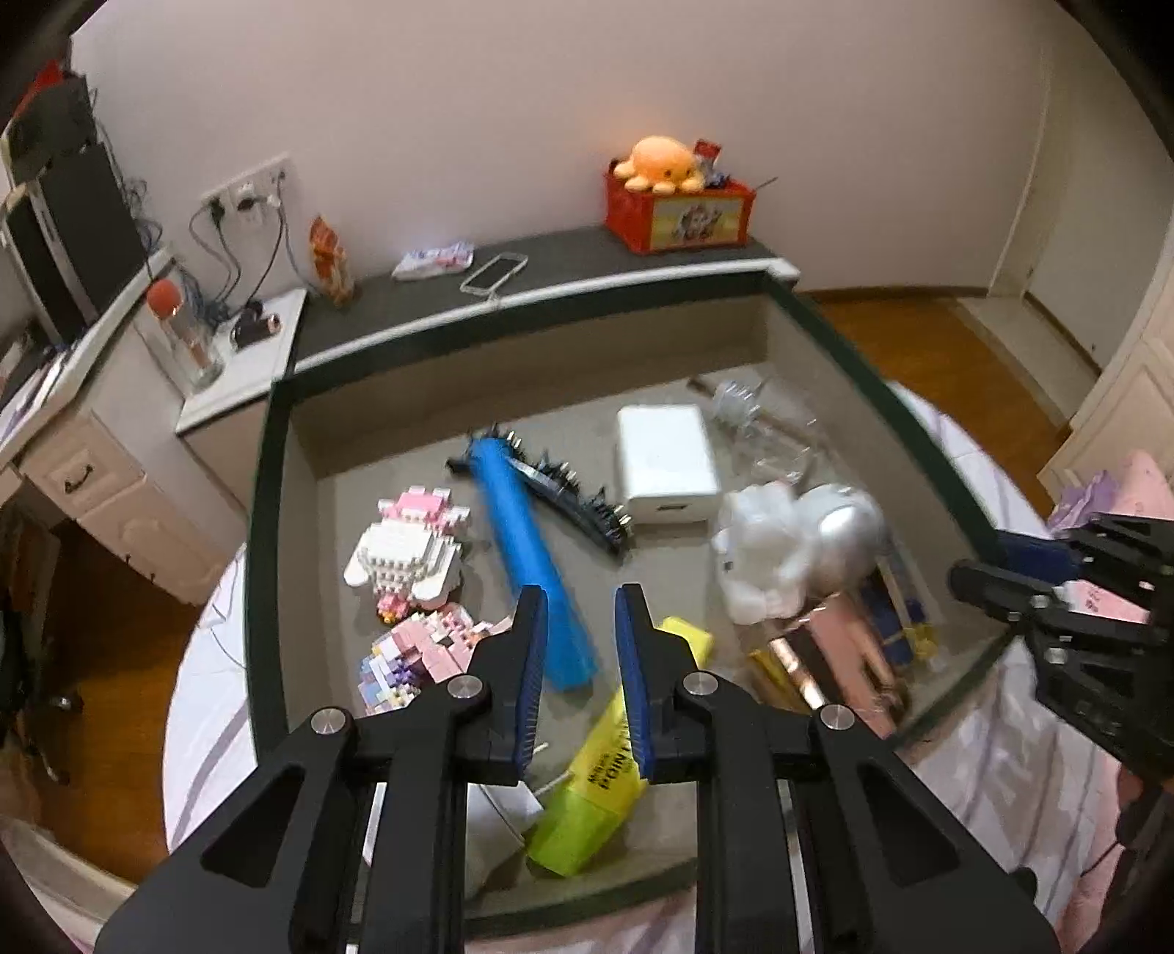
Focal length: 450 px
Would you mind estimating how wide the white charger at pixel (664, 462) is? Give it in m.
0.042
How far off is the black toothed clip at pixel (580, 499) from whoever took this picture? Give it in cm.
19.2
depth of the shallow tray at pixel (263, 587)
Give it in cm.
13.3
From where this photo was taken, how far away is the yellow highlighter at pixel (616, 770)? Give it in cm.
12.6
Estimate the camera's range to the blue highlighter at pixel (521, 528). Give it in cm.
17.1
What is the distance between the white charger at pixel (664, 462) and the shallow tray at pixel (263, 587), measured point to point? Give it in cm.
16.7
